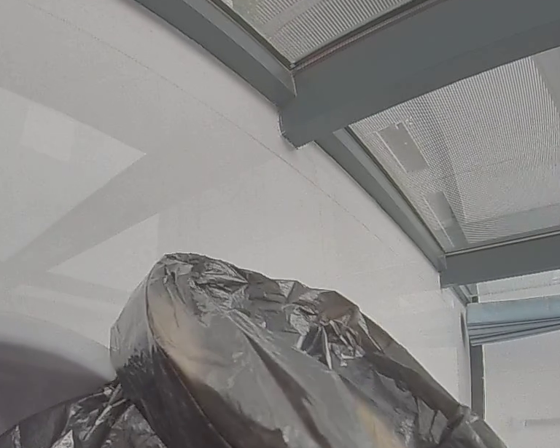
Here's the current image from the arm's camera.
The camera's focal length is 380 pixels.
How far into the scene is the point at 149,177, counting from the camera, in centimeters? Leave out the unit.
47.3

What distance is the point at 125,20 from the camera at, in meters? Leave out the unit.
0.528

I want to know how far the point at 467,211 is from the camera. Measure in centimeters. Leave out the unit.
151.6

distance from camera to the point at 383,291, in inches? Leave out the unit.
44.0

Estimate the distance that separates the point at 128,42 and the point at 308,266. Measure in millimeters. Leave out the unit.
507

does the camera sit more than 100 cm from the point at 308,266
No

